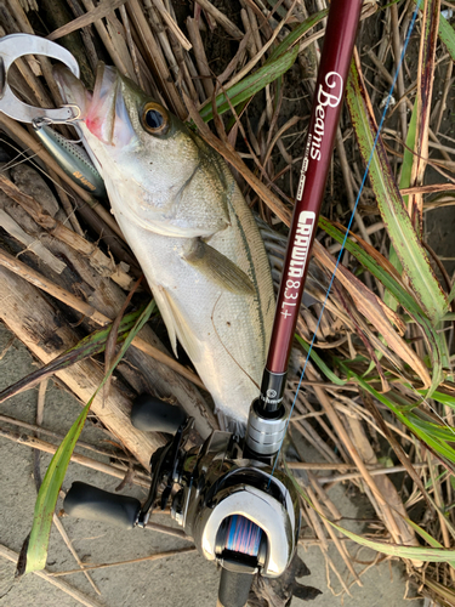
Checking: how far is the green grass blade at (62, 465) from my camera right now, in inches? 13.8 in
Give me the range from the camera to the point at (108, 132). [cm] 29.9 cm
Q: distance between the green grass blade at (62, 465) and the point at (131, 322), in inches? 4.3 in
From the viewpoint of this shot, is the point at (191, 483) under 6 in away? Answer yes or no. no
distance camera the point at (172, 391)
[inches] 16.3 in
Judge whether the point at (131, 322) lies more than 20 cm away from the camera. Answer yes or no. yes
